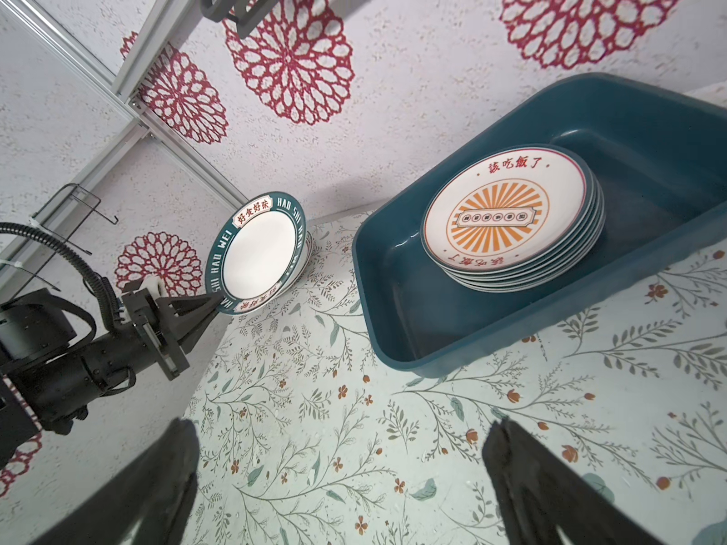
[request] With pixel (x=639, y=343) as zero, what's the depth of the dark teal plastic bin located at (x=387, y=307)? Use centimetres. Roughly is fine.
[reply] 14 cm
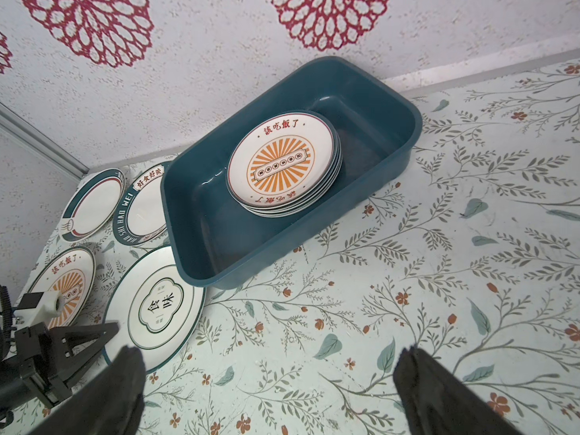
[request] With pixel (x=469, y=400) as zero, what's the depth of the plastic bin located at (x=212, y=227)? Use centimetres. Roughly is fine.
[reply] 37 cm
